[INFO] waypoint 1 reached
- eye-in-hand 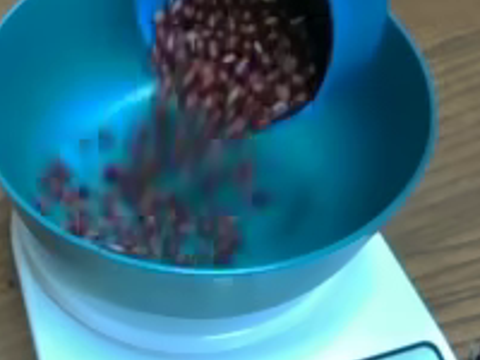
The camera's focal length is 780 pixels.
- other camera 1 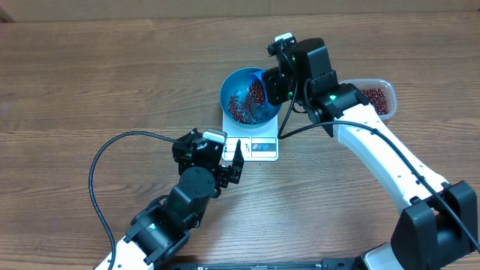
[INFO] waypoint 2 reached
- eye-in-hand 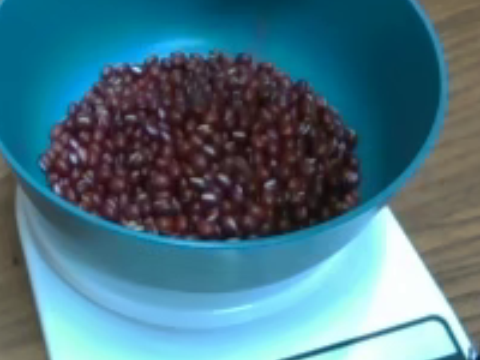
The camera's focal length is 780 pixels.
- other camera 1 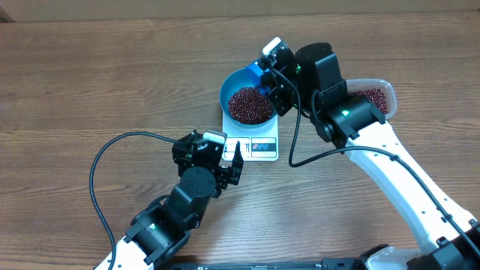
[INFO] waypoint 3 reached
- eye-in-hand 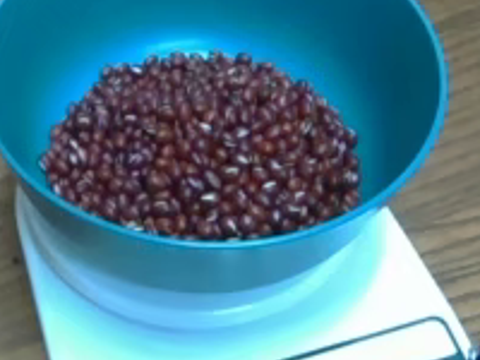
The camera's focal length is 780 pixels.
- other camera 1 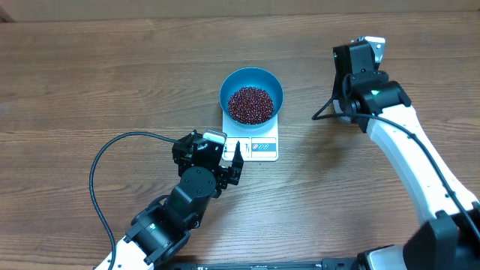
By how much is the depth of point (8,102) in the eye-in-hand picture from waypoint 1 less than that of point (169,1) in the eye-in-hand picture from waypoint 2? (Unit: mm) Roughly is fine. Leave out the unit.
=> 53
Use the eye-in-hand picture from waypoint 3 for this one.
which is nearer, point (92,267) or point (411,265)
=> point (92,267)
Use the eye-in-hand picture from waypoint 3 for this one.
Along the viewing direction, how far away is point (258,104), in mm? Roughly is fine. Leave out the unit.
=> 333
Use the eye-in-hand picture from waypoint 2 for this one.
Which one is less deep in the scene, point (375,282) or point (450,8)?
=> point (375,282)
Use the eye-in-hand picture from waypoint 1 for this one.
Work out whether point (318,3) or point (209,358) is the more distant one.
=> point (209,358)
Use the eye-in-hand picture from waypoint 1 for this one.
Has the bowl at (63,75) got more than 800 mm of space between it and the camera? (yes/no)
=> No.
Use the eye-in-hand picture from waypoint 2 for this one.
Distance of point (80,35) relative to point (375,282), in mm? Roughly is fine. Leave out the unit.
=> 161
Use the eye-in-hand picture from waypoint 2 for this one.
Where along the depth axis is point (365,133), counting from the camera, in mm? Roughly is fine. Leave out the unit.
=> 328
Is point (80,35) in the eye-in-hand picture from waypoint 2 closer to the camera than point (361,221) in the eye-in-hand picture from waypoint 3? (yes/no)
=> No.
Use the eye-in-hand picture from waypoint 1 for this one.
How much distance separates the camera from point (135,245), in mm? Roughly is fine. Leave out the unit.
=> 319
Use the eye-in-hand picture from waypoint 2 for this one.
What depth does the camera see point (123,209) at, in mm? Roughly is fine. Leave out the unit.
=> 299
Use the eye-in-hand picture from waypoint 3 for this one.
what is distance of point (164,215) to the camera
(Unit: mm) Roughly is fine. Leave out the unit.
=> 296
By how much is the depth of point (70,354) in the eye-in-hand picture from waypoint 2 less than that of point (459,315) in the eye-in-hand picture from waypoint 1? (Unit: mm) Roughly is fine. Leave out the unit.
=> 63
